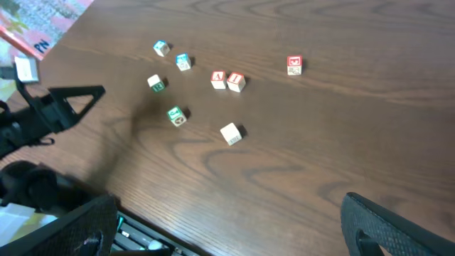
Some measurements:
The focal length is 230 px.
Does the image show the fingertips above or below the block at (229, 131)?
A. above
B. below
B.
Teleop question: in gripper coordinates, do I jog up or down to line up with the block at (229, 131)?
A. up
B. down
B.
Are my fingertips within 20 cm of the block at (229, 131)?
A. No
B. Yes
A.
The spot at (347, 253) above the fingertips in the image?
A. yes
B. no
B.
